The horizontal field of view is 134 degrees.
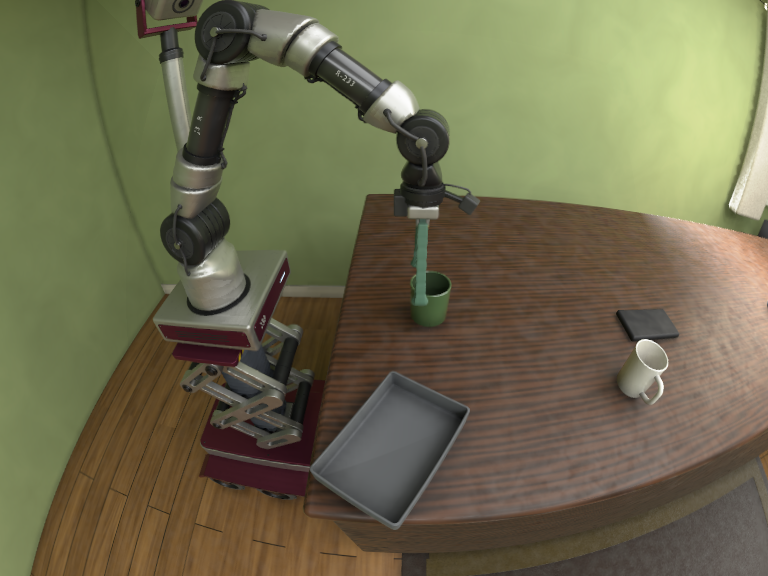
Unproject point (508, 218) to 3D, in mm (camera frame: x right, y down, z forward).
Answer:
(427, -238, 1056)

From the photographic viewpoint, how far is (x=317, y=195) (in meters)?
1.670

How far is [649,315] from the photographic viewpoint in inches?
25.29

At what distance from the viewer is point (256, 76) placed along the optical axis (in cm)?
126.0

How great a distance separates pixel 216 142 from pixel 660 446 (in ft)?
3.183

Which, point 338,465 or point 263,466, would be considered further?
point 263,466

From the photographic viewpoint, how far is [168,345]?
1.772 m

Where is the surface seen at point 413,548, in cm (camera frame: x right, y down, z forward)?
(9.0, 79.1, 77.7)

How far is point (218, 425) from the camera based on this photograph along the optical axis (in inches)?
36.48

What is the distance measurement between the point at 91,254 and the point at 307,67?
194.7 cm

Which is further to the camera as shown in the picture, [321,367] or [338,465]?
[321,367]

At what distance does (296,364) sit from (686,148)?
8.666 ft

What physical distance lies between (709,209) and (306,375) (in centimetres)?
272.2

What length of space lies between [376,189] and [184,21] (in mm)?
1389

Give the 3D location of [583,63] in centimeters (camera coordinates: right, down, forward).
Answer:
(95.4, -107.4, 110.8)

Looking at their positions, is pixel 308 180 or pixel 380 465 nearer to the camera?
pixel 380 465

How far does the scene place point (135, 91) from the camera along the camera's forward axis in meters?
1.233

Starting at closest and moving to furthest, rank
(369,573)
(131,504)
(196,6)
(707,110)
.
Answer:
(196,6) → (369,573) → (131,504) → (707,110)

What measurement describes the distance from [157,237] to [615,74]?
289.9 cm

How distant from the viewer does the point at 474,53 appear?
3.828 feet

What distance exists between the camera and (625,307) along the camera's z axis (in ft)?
2.282

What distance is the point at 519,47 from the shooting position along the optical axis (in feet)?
3.671

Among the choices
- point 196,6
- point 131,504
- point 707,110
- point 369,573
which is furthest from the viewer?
point 707,110
